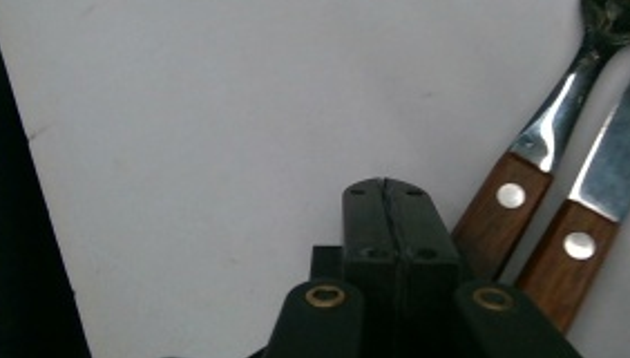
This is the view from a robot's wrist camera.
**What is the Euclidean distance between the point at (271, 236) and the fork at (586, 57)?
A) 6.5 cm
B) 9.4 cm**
B) 9.4 cm

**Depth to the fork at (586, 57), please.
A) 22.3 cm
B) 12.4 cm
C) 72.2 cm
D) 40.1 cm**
B) 12.4 cm

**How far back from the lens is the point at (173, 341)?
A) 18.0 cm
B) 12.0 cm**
B) 12.0 cm

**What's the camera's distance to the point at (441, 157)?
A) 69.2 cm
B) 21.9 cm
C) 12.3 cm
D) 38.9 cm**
C) 12.3 cm

